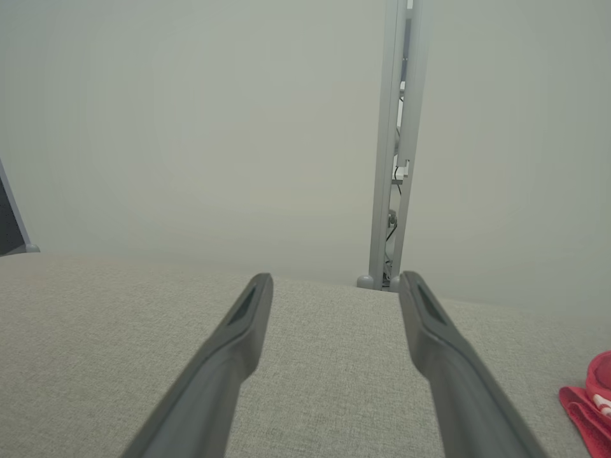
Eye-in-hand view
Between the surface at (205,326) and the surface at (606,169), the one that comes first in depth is the surface at (205,326).
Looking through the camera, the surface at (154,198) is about 78.1 centimetres away.
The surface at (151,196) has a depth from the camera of 78.1 centimetres.
